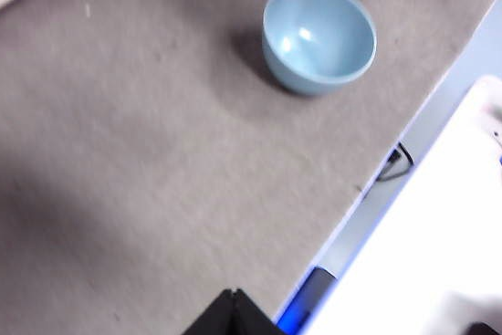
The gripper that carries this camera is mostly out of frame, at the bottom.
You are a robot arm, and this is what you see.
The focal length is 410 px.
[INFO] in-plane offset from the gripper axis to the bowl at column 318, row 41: right by 98mm; up by 95mm
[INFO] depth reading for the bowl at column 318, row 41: 477mm
